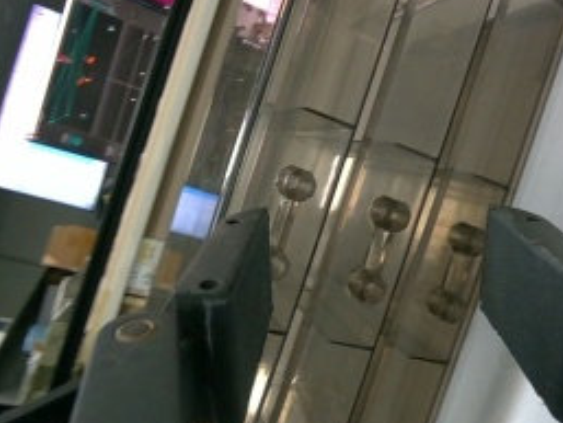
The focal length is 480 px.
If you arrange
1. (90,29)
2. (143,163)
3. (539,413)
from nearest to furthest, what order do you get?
(539,413)
(143,163)
(90,29)

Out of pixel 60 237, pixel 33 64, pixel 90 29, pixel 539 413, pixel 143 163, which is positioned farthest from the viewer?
pixel 33 64

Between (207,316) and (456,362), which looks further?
(456,362)

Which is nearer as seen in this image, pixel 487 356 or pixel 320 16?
pixel 320 16

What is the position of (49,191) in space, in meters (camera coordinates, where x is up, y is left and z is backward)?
(0.101, 1.163, -2.546)

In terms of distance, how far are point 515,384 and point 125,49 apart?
62.56 inches

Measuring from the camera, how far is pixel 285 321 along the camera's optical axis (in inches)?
6.18

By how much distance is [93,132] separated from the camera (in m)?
1.501

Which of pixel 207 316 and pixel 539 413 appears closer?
pixel 207 316

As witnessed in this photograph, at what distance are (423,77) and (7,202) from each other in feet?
9.769

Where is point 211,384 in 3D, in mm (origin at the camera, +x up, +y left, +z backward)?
(-26, 10, -73)

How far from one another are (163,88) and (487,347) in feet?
3.093

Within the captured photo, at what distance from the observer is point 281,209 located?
0.491ft

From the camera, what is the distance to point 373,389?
16.9 centimetres

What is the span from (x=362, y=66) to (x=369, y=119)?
1.7cm

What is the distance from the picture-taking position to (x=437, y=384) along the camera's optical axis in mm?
176

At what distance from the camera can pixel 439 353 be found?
17.4cm

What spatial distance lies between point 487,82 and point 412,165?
0.042 m

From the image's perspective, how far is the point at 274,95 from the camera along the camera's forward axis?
0.144 m

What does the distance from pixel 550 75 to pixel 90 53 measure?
5.076ft

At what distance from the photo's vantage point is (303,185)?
14.1 cm

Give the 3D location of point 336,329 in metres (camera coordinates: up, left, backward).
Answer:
(-0.041, -0.019, -0.162)

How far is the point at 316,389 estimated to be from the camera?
16.4 centimetres
